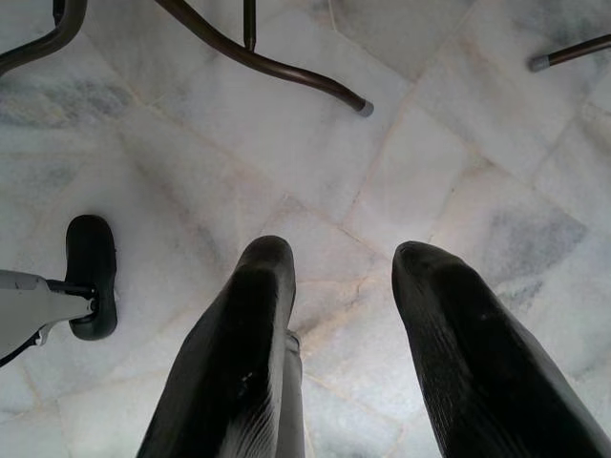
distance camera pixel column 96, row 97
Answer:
637 mm
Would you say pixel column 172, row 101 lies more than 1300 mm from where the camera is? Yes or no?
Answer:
no
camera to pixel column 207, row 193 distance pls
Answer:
644 mm
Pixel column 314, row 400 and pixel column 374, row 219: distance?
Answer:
316 mm
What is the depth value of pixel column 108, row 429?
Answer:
615 mm
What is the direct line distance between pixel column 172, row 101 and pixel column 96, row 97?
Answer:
122 mm
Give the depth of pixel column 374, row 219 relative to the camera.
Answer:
662 mm
